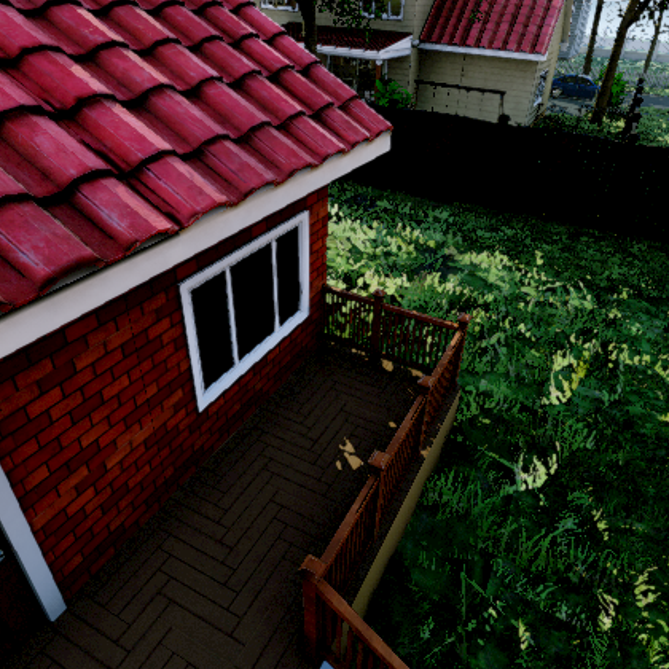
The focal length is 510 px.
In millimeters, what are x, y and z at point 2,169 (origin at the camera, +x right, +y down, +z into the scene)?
(-1727, -871, 2738)

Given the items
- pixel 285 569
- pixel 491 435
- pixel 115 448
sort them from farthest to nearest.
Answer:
1. pixel 491 435
2. pixel 285 569
3. pixel 115 448

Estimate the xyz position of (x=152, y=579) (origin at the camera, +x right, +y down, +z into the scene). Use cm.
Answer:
(-149, 200, 444)

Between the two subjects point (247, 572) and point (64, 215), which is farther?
point (247, 572)

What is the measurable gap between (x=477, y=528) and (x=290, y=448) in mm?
2268

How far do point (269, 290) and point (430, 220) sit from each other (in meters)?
8.48

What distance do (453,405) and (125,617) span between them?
13.0 feet

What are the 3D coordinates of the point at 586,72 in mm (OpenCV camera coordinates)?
(19531, -20256, 37021)

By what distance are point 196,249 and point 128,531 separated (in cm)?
278

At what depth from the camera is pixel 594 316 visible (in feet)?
30.7

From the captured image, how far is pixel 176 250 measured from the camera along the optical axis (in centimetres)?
322

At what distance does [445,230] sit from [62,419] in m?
10.6

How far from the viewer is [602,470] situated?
6285 mm

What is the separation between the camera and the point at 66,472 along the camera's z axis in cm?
386

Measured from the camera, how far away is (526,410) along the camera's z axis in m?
7.28

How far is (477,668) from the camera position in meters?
4.56

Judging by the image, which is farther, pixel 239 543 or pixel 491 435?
pixel 491 435

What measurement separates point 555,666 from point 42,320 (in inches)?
190

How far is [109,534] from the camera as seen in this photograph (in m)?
4.49

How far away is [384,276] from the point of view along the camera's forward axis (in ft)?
34.6

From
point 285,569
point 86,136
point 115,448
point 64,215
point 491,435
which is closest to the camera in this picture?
point 64,215

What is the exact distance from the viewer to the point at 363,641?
132 inches

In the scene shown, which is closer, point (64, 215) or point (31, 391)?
point (64, 215)
